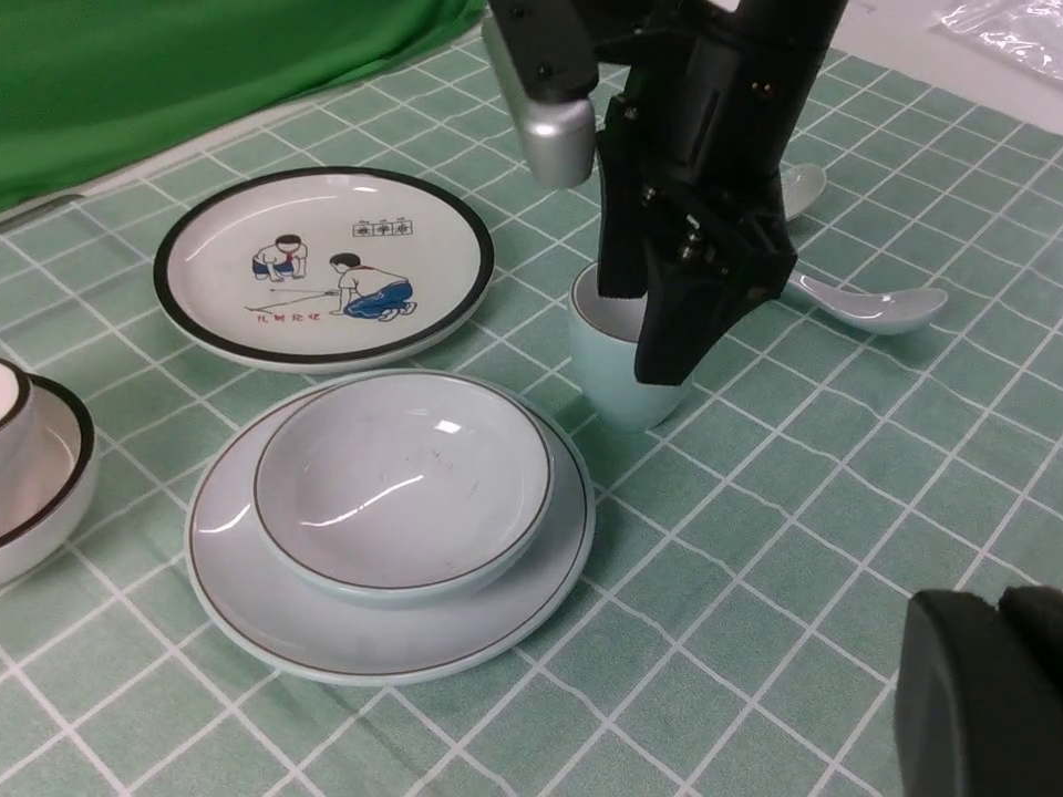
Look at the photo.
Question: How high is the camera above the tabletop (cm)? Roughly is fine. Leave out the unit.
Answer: 38

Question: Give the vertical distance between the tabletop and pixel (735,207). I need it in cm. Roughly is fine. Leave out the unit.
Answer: 18

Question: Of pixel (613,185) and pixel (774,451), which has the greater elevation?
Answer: pixel (613,185)

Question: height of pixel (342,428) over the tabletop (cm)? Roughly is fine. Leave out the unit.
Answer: 4

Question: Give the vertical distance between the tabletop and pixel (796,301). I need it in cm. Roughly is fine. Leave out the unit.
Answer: 0

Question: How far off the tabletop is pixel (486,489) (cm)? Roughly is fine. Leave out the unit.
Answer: 2

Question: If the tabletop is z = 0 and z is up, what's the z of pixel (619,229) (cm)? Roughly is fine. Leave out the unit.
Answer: 14

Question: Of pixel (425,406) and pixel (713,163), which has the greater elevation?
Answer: pixel (713,163)

